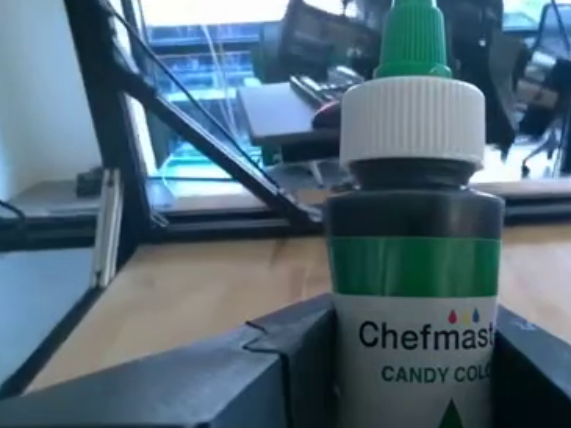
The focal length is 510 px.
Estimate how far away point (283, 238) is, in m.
0.690
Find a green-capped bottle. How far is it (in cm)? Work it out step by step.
Location: (412, 225)
Edges: (329, 235), (499, 235)
Size in pixels = 499 - 329 = 170 px
Real size ≈ 3.0 cm
Distance from the camera = focal length * real size / size in pixels = 510 * 3.0 / 170 = 9.0 cm
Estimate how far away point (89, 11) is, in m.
0.561
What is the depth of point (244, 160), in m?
0.692
